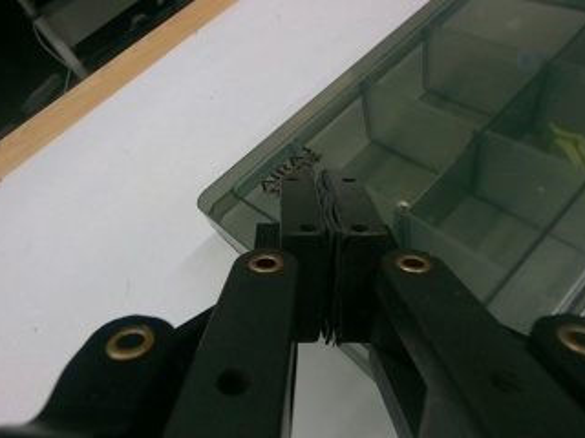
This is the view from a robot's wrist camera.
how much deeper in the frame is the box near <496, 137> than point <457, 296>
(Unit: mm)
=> 84 mm.
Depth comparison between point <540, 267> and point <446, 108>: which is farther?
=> Point <446, 108>.
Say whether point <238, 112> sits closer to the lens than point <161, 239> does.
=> No.
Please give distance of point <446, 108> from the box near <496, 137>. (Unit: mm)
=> 75 mm.
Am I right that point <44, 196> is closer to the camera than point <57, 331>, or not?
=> No.
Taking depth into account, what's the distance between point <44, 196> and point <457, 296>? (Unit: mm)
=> 293 mm.
